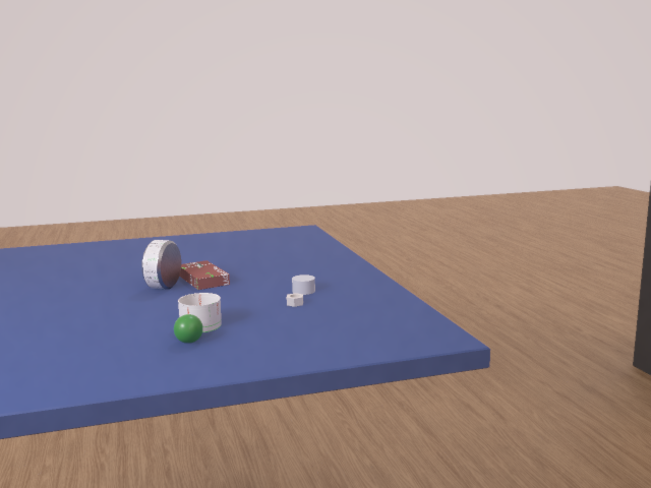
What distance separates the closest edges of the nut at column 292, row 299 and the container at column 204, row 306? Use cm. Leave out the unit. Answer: 12
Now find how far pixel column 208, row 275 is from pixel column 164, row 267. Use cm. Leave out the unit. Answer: 8
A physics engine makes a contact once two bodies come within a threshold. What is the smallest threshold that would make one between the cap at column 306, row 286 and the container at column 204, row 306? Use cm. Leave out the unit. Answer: 17
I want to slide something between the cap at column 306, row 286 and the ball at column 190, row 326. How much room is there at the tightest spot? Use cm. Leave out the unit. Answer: 23
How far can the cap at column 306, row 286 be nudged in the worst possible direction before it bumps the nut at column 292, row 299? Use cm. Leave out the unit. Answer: 3
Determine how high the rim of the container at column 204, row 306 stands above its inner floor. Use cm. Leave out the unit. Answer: 4
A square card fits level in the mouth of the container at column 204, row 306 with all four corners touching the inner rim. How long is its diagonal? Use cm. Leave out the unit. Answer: 6
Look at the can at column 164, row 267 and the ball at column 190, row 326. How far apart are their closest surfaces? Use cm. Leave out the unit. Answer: 21
